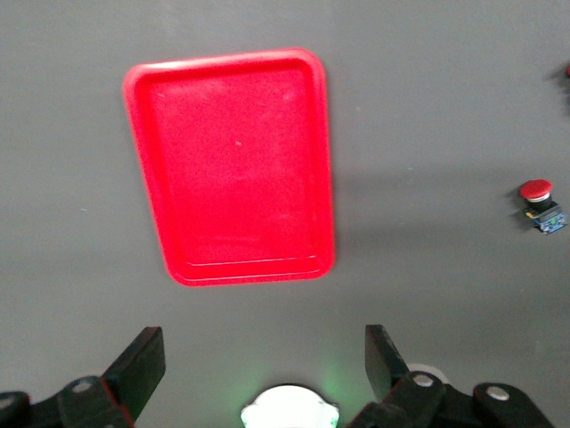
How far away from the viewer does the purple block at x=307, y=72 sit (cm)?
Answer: I can't answer that: there isn't a purple block in the photo.
